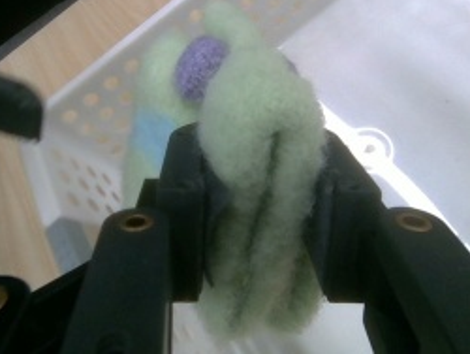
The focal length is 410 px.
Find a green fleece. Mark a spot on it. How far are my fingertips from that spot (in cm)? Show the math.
Where the fingertips would meet: at (244, 151), depth ~ 11.2 cm
Green fleece: at (256, 185), depth ~ 7.7 cm
Ahead = object depth - fingertip depth = 7.7 - 11.2 = -3.5 cm
Right of the fingertips ~ 0.0 cm
Down from the fingertips ~ 0.4 cm
Total distance = sqrt(ahead**2 + right**2 + down**2) = sqrt((-3.5)**2 + 0.0**2 + 0.4**2) = 3.5 cm
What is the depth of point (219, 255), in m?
0.083
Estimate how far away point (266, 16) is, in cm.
26.1
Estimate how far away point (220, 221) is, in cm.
8.0
